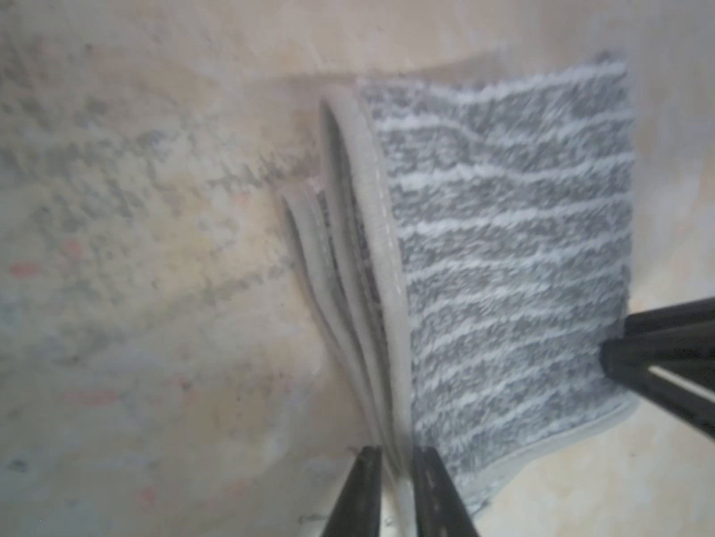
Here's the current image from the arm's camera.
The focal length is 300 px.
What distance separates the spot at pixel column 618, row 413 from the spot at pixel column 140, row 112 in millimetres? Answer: 196
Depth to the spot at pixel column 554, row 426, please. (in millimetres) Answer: 102
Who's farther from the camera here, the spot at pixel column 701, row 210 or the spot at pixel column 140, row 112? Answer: spot at pixel column 701, row 210
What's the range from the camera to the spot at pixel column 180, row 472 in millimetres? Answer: 89
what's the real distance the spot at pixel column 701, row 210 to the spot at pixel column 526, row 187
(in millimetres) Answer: 215
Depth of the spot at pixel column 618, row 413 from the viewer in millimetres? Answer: 111
